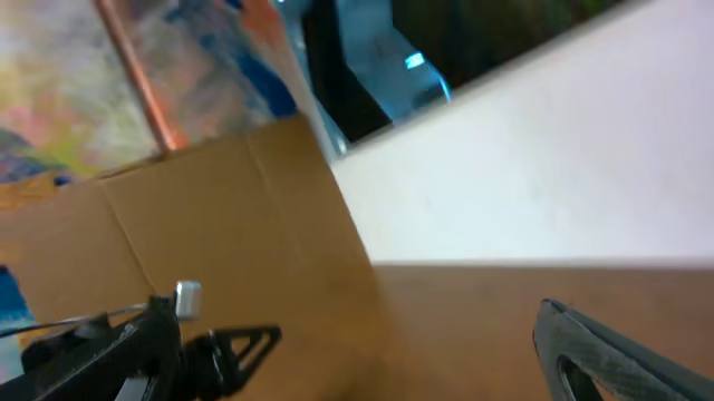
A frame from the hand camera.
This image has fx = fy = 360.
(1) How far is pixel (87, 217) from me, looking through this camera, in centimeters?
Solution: It's about 86cm away.
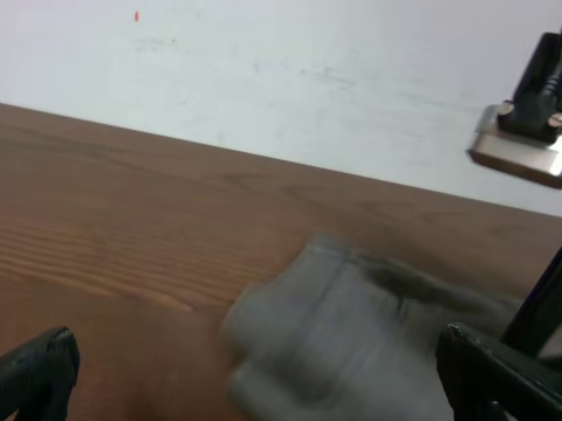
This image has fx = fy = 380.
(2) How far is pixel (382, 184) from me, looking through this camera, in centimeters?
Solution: It's about 63cm away.
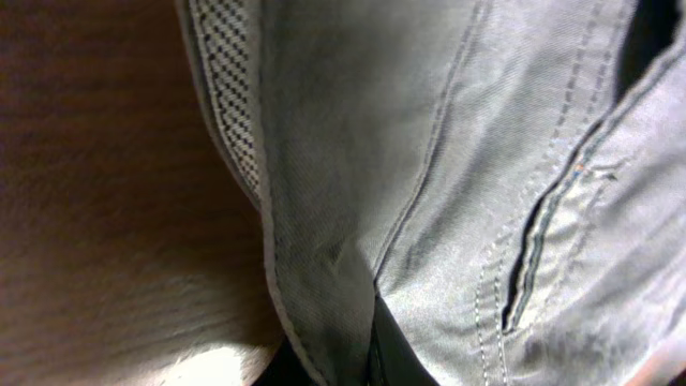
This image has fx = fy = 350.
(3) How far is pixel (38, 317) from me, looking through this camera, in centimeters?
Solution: It's about 6cm away.
